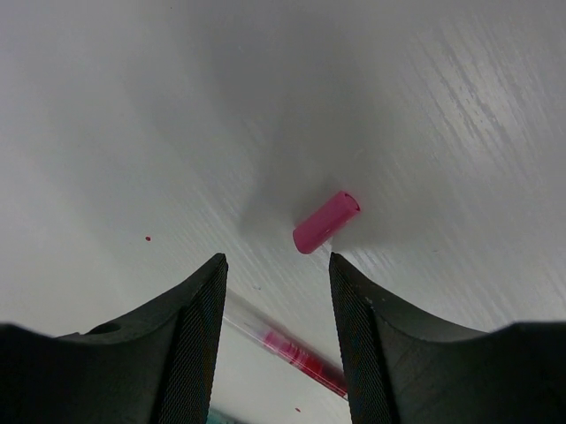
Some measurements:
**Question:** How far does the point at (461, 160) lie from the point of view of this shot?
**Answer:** 13.0 centimetres

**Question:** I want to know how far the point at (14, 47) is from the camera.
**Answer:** 15.0 centimetres

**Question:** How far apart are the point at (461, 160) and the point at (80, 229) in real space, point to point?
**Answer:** 18.9 centimetres

